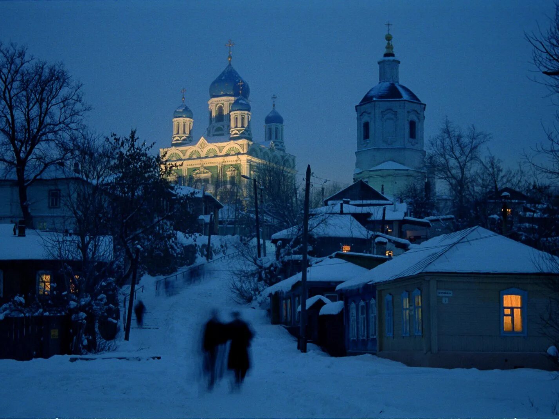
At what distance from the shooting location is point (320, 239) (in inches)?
2171

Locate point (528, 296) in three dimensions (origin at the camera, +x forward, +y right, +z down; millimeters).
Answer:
(21450, 6346, 2230)

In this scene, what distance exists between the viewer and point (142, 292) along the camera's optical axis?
48.6 metres

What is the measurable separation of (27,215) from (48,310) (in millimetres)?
17738

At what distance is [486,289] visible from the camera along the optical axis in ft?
70.5

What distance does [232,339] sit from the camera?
49.7 feet

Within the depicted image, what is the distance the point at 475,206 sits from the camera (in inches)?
1937

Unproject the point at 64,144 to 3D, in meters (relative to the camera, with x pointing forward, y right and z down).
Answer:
(42.48, -10.88, -3.30)

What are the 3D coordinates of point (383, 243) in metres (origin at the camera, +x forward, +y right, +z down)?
(41.52, 5.14, 1.69)

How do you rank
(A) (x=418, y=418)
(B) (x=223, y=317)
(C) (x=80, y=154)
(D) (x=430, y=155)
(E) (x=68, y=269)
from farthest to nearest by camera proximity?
(D) (x=430, y=155) → (C) (x=80, y=154) → (E) (x=68, y=269) → (B) (x=223, y=317) → (A) (x=418, y=418)

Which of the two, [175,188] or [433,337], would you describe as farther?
[175,188]

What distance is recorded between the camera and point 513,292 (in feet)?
70.2

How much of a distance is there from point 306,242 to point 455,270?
29.2ft

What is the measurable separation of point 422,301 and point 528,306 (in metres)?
2.69

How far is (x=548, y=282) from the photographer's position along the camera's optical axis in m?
19.9

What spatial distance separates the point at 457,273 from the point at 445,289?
52 cm

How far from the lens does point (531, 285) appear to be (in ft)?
70.4

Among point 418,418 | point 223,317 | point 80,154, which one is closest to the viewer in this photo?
point 418,418

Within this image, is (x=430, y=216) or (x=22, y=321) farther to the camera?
(x=430, y=216)

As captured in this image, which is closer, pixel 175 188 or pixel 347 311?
pixel 347 311

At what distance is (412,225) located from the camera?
2657 inches

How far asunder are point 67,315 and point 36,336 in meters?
1.19

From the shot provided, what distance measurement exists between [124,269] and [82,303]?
11544 millimetres
